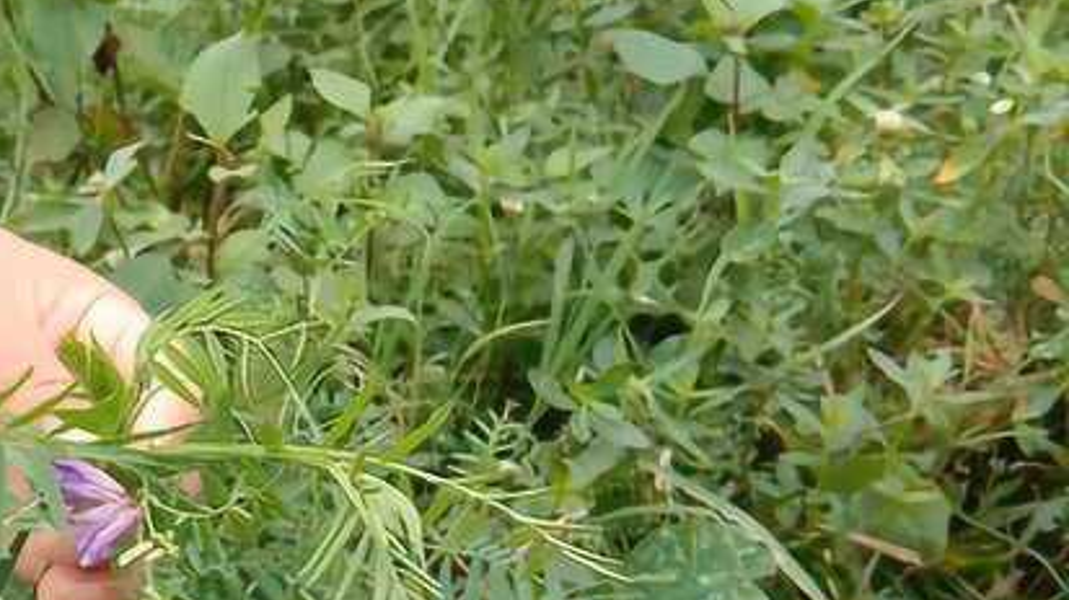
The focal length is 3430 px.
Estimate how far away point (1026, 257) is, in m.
1.27
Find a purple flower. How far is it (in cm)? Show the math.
Position in the image: (97, 510)
Edges: (68, 459), (112, 557)
Apparent size = √((112 - 68)² + (557 - 459)²) = 107 px
Physical size ≈ 2.7 cm
Depth = focal length · physical size / apparent size = 3430 · 2.7 / 107 = 86.6 cm
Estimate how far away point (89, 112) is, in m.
1.32
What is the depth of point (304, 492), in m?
0.91
